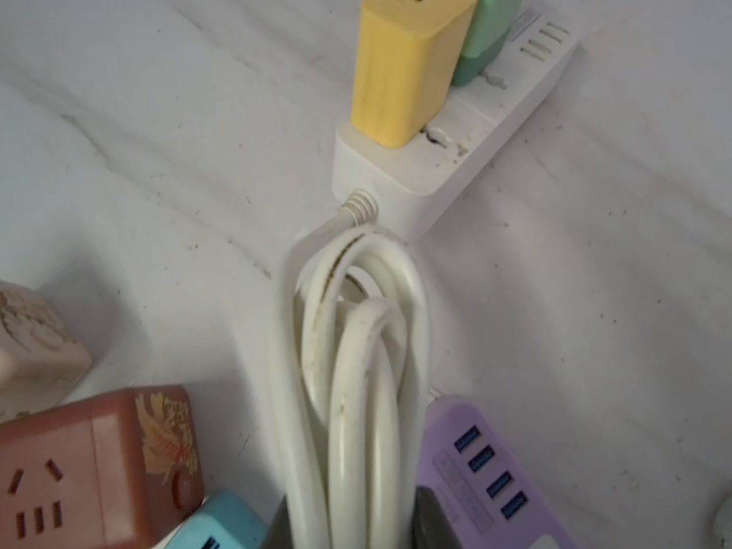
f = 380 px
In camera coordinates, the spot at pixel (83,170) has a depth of 8.7 inches.
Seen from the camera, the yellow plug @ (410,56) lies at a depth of 5.3 inches.
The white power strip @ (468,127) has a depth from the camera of 6.6 inches.
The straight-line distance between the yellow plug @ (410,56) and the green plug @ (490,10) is 2.0 inches.
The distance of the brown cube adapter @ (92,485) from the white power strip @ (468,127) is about 7.6 inches.
